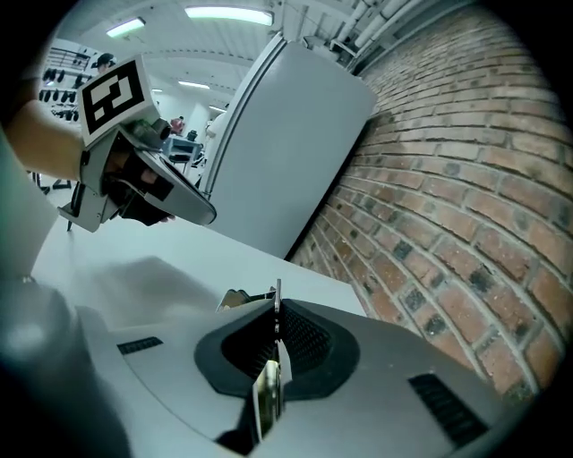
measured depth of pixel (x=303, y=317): 0.078 m
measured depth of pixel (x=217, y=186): 0.563 m
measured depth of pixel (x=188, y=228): 0.250 m
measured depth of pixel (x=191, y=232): 0.246 m
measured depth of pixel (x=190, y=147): 1.460 m
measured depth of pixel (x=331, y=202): 0.674 m
